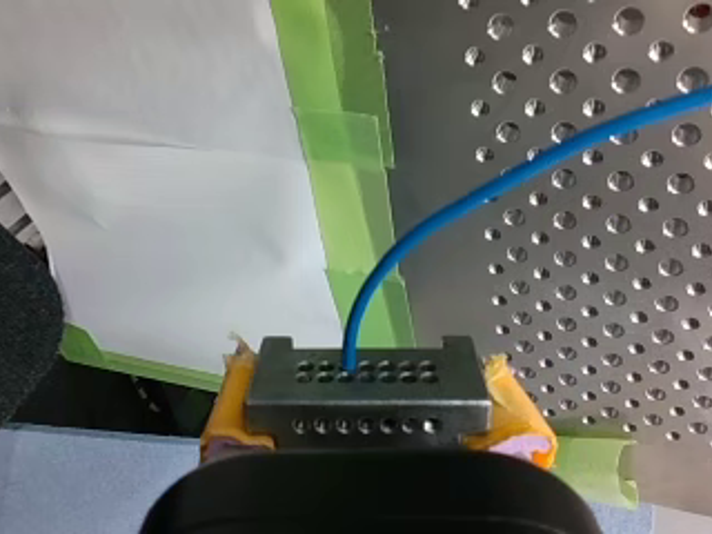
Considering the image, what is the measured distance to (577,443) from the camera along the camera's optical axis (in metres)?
0.362

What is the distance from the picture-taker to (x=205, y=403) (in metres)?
0.946

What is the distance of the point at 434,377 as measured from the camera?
0.118 m

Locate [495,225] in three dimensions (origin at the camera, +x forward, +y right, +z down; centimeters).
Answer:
(28.7, 6.0, -1.8)

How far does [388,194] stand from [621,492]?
20.4 cm

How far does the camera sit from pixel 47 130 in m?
0.395

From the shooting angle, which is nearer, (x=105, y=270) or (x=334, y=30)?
(x=334, y=30)

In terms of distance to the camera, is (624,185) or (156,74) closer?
(624,185)

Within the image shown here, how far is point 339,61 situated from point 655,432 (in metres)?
0.238

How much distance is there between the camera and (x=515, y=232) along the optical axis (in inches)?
11.24

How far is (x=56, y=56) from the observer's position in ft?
1.134

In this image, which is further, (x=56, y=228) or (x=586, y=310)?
(x=56, y=228)

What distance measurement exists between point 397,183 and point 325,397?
19.1 cm

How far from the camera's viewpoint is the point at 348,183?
0.304 metres

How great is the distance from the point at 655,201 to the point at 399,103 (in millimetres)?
104

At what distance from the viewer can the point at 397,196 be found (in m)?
0.298

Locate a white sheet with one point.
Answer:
(159, 167)

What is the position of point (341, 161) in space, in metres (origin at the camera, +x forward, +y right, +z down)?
(0.296, -0.006, -0.047)
